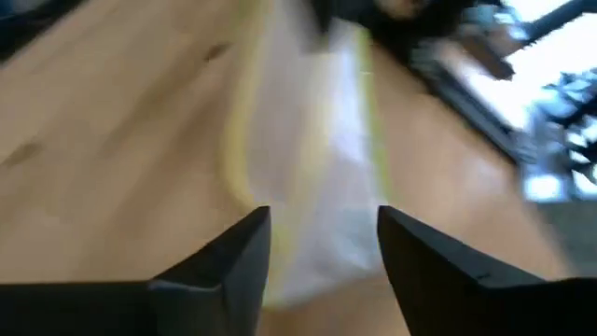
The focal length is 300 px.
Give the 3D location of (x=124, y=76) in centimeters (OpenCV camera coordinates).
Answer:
(-17.1, -9.1, 29.6)

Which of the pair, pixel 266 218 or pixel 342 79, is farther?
pixel 342 79

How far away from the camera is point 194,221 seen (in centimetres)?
29.0

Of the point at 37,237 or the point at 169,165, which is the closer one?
the point at 37,237

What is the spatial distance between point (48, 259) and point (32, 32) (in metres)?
0.200

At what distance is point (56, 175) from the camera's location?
0.247 metres

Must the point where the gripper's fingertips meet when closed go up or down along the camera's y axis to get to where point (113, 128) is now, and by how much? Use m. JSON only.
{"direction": "up", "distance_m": 0.056}

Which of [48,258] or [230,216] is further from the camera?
[230,216]

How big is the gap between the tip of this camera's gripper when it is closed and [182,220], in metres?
0.215

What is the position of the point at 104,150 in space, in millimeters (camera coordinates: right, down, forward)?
(-174, -16, 269)

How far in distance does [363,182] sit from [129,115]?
0.945 ft

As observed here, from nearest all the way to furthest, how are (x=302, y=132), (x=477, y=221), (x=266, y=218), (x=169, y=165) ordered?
(x=266, y=218) → (x=169, y=165) → (x=302, y=132) → (x=477, y=221)

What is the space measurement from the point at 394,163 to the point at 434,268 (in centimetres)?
40.0

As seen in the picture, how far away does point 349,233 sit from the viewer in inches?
14.82

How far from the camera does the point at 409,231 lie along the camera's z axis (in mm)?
82

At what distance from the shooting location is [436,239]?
7.7 centimetres

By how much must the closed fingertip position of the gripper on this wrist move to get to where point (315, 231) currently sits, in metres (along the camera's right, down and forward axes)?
(0.010, 0.054, 0.245)

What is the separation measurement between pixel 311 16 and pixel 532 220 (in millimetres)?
651

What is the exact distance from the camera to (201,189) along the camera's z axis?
0.303 meters

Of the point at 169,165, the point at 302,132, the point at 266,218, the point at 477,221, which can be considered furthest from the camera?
the point at 477,221

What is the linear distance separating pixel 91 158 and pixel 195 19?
200 mm

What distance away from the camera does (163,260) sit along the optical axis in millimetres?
268

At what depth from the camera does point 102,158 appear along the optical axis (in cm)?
26.7

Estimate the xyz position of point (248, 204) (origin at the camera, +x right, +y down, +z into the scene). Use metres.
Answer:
(-0.053, 0.038, 0.322)

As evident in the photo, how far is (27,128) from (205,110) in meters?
0.150

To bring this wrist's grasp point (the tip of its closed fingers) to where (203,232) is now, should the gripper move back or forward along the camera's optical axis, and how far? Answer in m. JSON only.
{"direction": "forward", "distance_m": 0.183}

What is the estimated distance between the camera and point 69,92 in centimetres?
26.8
